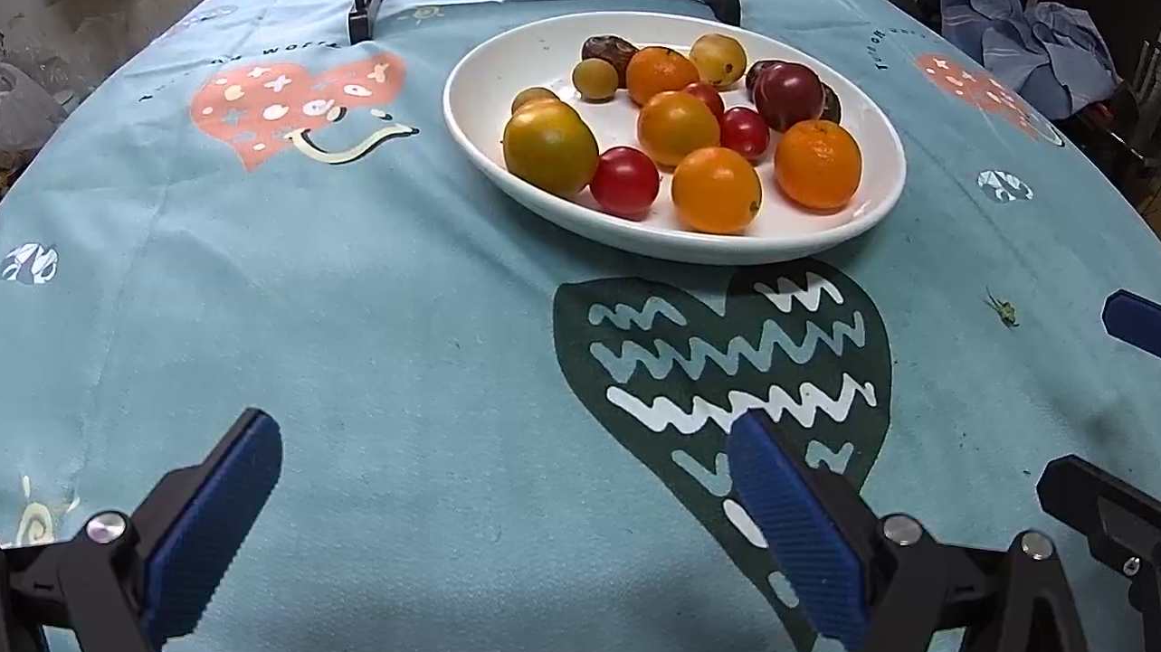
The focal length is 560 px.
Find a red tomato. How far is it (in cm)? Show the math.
Location: (625, 184)
Edge pixels: (596, 171), (657, 193)
Apparent span = sqrt((657 - 596)^2 + (193 - 171)^2) = 65 px
True span ≈ 2.9 cm
Depth = focal length * true span / apparent span = 560 * 2.9 / 65 = 25.0 cm
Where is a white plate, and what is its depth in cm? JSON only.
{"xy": [539, 53], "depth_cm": 35.8}
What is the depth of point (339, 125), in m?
0.32
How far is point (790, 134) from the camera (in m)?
0.24
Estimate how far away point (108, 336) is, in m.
0.20
